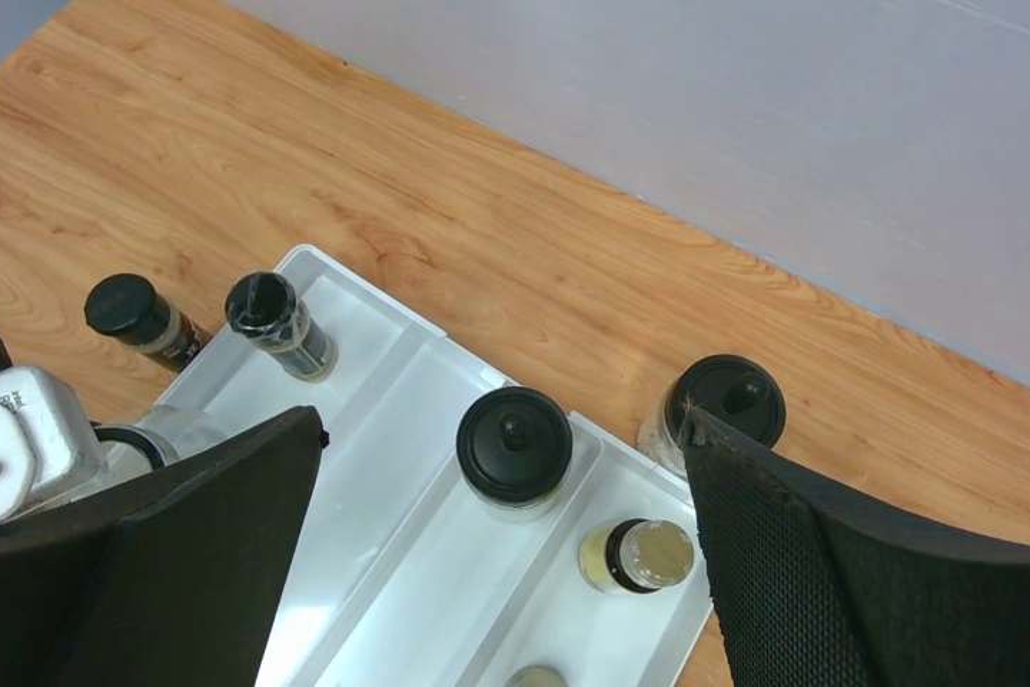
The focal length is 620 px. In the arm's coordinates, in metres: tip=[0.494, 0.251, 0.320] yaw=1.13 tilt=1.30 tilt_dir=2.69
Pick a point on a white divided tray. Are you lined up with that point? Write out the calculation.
White divided tray: at (438, 594)
Where the gripper would land, going straight down: (502, 549)
Offset right in the picture ≈ -0.042 m
Offset up in the picture ≈ -0.029 m
Picture right, in the arm's axes = (cos(yaw), sin(yaw)) = (cos(1.13), sin(1.13)) = (0.427, 0.904)
Picture up, in the arm's axes = (-sin(yaw), cos(yaw)) = (-0.904, 0.427)
Move = offset right * picture right + offset up * picture up = -0.042 * (0.427, 0.904) + (-0.029) * (-0.904, 0.427) = (0.008, -0.050) m
Goal = tip + move = (0.494, 0.251) + (0.008, -0.050) = (0.502, 0.201) m
Distance to move = sqrt(0.008^2 + (-0.050)^2) = 0.051 m
Lined up (within 0.02 m)? 0.051 >= 0.02, so no
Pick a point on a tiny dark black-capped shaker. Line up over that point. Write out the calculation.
Tiny dark black-capped shaker: at (130, 314)
Where the gripper would land, going straight down: (502, 549)
Offset right in the picture ≈ -0.220 m
Offset up in the picture ≈ 0.120 m
Picture right, in the arm's axes = (cos(yaw), sin(yaw)) = (cos(1.13), sin(1.13)) = (0.427, 0.904)
Picture up, in the arm's axes = (-sin(yaw), cos(yaw)) = (-0.904, 0.427)
Move = offset right * picture right + offset up * picture up = -0.220 * (0.427, 0.904) + 0.120 * (-0.904, 0.427) = (-0.202, -0.148) m
Goal = tip + move = (0.494, 0.251) + (-0.202, -0.148) = (0.292, 0.103) m
Distance to move = sqrt((-0.202)^2 + (-0.148)^2) = 0.250 m
Lined up already (within 0.02 m)? 0.250 >= 0.02, so no
